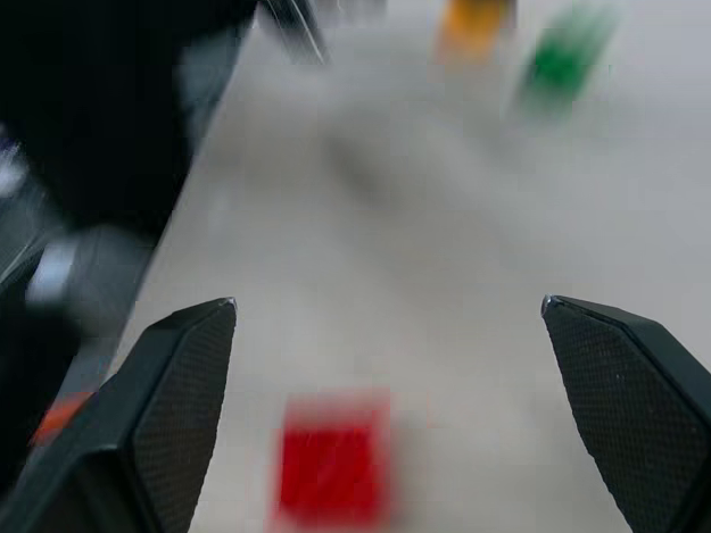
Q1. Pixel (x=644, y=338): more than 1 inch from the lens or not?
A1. Yes

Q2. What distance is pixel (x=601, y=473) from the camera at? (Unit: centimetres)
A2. Maybe 8.0 centimetres.

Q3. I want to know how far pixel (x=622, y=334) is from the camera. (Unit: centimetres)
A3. I'd say 7.5 centimetres.

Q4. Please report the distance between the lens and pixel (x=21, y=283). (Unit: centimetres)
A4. The camera is 40.7 centimetres from pixel (x=21, y=283).

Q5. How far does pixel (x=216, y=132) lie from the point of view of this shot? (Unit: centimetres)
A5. I'd estimate 28.2 centimetres.

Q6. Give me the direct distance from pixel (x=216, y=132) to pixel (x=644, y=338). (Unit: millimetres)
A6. My estimate is 266 millimetres.

